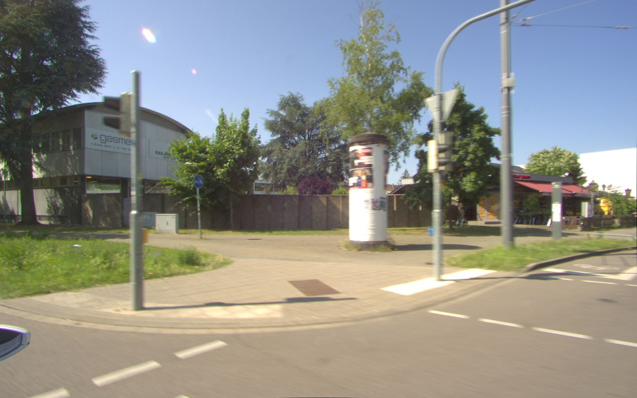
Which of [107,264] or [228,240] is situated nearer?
[107,264]

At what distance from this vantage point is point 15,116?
20515mm

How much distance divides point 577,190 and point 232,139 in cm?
2858

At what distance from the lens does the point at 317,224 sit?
22961 mm

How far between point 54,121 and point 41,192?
9518mm

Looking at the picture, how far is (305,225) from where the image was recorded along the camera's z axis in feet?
75.7

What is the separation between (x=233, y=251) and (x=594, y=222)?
25527mm

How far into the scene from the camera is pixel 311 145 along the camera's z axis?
1830 inches

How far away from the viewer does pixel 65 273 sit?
6424mm

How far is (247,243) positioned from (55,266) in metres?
7.33

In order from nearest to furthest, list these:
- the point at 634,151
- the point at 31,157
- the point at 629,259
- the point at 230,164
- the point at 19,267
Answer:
the point at 19,267, the point at 629,259, the point at 230,164, the point at 31,157, the point at 634,151

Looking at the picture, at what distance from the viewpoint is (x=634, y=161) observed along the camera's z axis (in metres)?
43.9

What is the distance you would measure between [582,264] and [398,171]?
1119 centimetres

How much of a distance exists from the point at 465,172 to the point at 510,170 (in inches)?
427

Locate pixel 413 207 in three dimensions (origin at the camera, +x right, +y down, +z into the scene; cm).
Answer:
(563, 14, 1939)

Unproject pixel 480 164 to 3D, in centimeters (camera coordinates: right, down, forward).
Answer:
(930, -223, 1870)

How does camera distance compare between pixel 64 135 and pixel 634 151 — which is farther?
pixel 634 151

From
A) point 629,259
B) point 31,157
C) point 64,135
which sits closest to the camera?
point 629,259

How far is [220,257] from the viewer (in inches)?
371

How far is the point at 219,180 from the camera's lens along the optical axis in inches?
758

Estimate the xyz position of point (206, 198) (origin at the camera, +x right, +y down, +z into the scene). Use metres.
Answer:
(-6.89, -0.36, 19.96)

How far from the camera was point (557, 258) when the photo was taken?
31.4ft

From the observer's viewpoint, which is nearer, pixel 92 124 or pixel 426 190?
pixel 426 190
